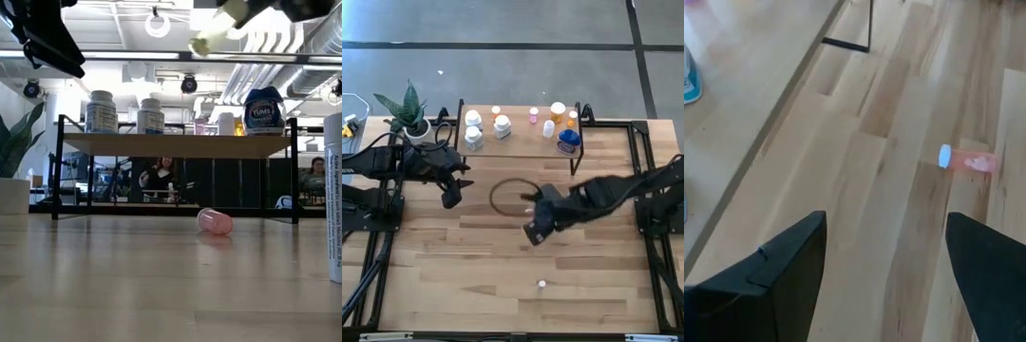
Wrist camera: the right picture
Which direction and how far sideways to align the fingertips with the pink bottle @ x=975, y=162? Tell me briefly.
Probably 12.3 centimetres to the right.
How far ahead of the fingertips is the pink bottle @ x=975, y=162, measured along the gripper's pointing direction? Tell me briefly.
25.9 centimetres from the fingertips.
